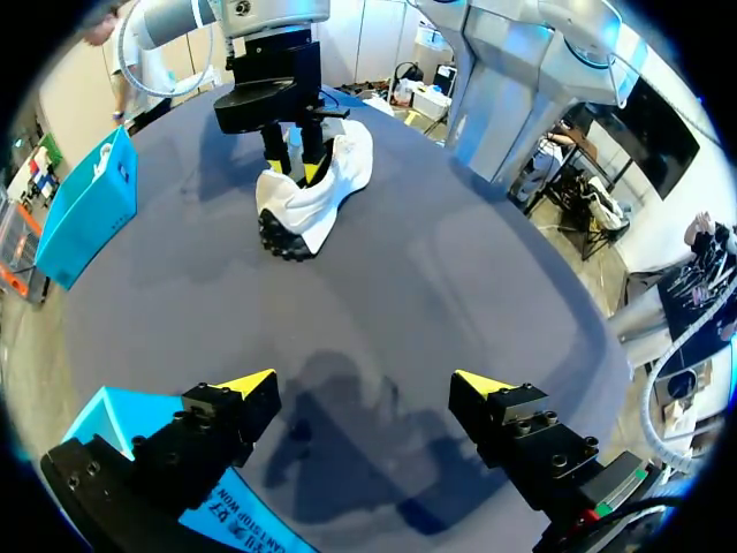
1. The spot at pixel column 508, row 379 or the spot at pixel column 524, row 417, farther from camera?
the spot at pixel column 508, row 379
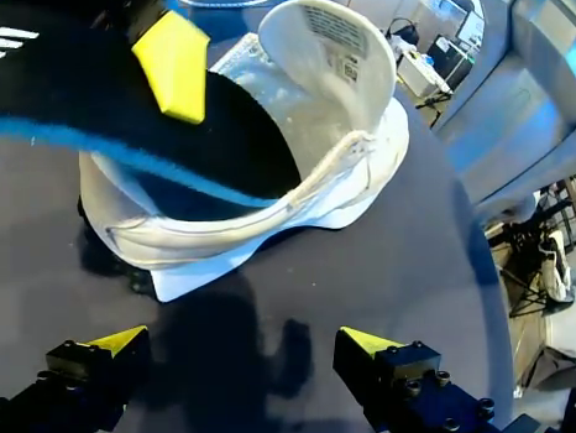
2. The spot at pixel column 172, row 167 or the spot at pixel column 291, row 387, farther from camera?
the spot at pixel column 291, row 387
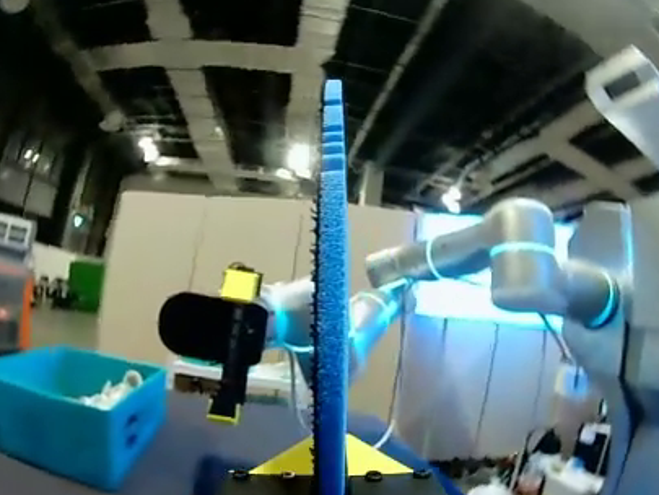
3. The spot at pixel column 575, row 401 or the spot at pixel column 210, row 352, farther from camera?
the spot at pixel column 575, row 401
